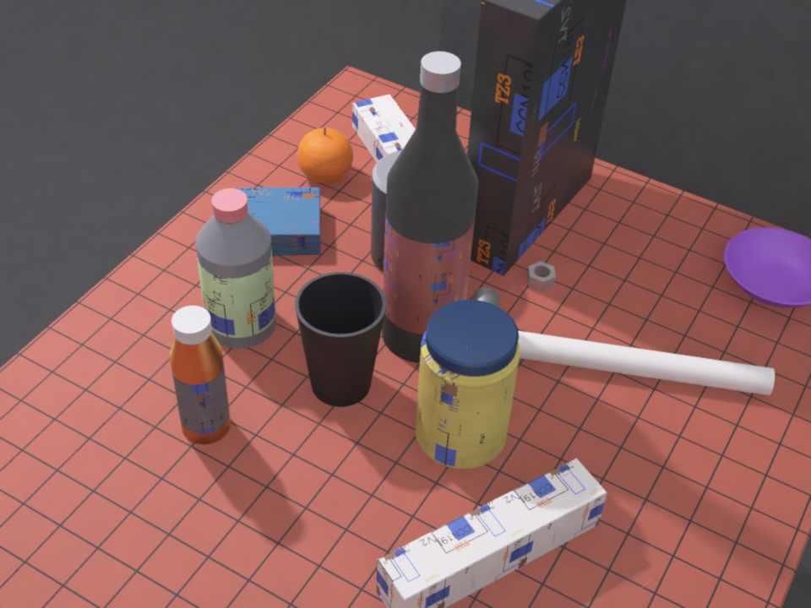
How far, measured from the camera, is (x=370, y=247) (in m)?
1.144

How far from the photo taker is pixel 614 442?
98.0 cm

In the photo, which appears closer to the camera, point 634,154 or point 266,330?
point 266,330

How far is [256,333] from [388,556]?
0.926 feet

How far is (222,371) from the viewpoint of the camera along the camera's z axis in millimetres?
919

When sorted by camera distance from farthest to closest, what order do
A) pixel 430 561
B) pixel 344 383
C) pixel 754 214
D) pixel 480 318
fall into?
pixel 754 214 > pixel 344 383 > pixel 480 318 > pixel 430 561

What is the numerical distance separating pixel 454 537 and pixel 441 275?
22.8 cm

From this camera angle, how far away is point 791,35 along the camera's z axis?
52.51 inches

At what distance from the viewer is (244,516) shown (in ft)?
2.993

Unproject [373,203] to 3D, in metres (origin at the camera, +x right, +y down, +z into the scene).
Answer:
(-0.030, -0.096, 1.069)

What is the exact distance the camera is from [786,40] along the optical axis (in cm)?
134.1

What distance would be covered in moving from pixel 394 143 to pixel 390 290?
0.273 m

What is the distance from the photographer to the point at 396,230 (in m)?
0.936

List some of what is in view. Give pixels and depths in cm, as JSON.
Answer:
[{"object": "box", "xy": [492, 540], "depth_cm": 85.1}]

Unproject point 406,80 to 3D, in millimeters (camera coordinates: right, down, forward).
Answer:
(3, -504, 2529)

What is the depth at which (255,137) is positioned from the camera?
2363 millimetres

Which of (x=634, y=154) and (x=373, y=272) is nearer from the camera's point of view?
(x=373, y=272)

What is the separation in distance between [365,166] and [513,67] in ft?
1.029
